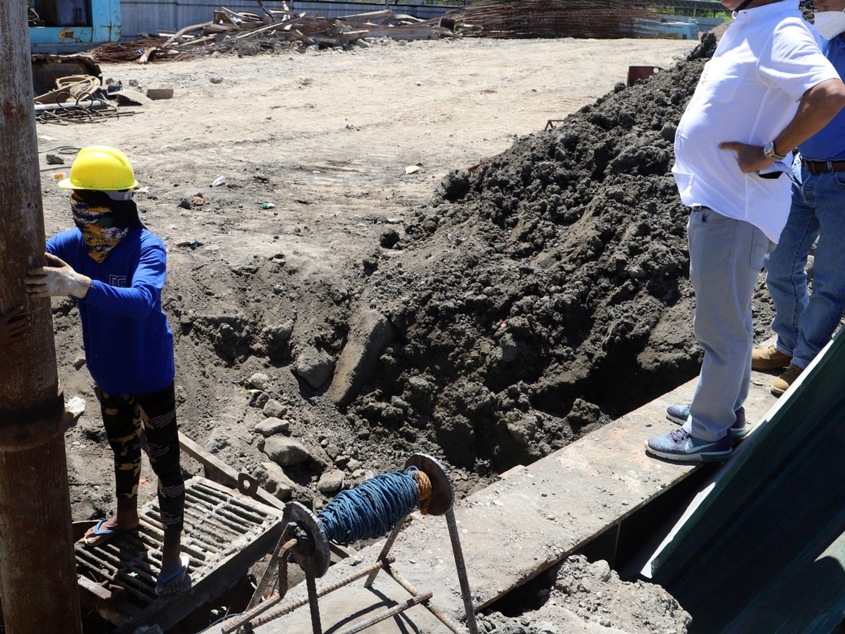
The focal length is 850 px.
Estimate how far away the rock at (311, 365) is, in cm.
592.6
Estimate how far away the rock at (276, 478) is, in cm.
496.1
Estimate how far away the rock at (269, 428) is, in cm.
547.3
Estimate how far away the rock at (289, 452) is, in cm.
528.1
